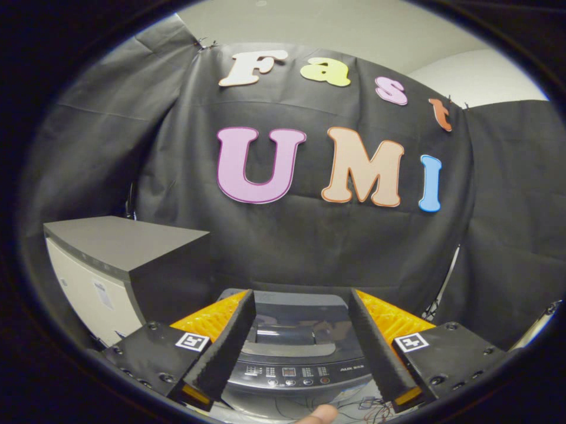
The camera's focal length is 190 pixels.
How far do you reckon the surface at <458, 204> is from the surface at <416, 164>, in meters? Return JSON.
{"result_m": 0.309}
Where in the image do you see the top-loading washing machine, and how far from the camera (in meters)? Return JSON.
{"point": [298, 353], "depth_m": 0.290}
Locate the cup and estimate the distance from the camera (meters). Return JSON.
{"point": null, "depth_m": null}
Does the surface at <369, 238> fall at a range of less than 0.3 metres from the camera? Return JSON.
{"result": false}
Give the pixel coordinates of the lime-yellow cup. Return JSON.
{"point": null}
